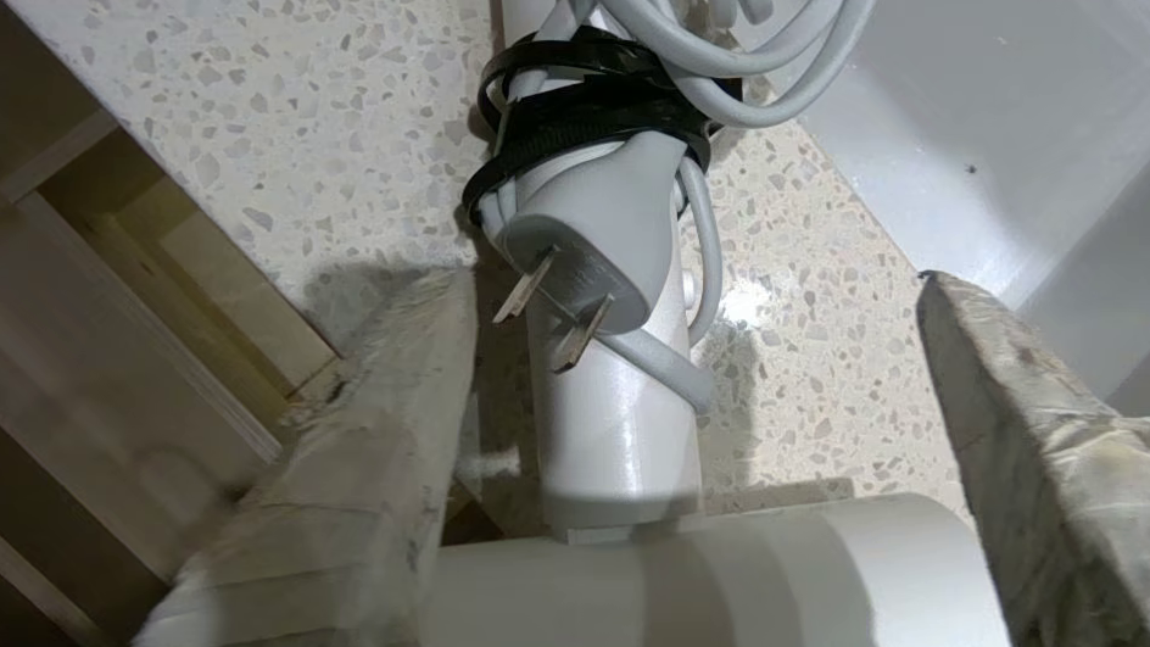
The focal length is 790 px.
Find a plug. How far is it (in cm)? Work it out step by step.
Location: (586, 233)
Edges: (502, 235), (670, 256)
Size in the image = √((670 − 502)² + (256 − 235)²) = 169 px
True size ≈ 3.3 cm
Distance from the camera = focal length × true size ÷ size in the image = 790 × 3.3 ÷ 169 = 15.4 cm
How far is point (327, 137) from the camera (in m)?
0.192
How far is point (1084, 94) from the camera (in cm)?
41.7
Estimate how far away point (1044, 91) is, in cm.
41.1
